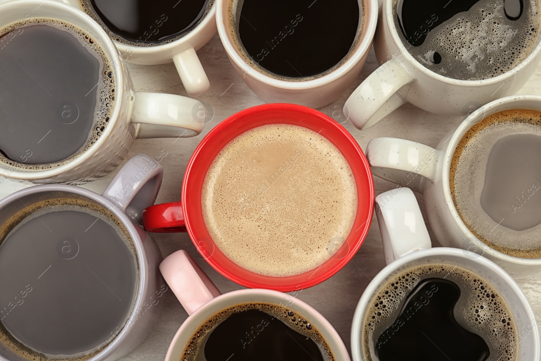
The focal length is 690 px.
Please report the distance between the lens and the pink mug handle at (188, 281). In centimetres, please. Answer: About 34.7 cm
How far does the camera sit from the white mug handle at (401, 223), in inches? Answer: About 13.6 in
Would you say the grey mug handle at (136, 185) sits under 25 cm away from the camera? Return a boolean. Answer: False
